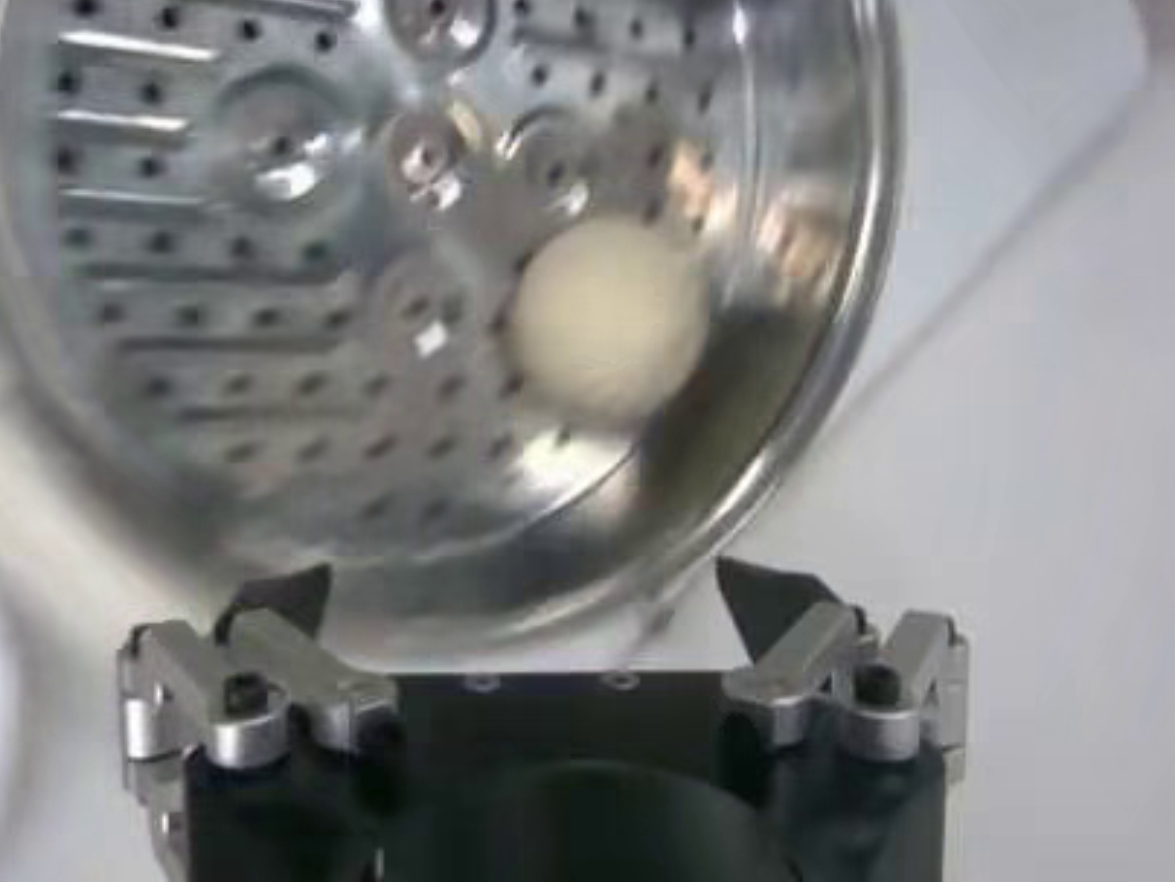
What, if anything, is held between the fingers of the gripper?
Nothing; it is empty.
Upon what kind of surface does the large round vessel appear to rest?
A plain, whitish surface.
Does the baozi at (609, 312) measure wider than 3.8 centimetres across?
Yep
need distance the steamer at (277, 135) to the baozi at (609, 312)
Say it as you would aloud.
Thirteen centimetres
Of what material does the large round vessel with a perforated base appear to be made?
It appears to be made of shiny metal.
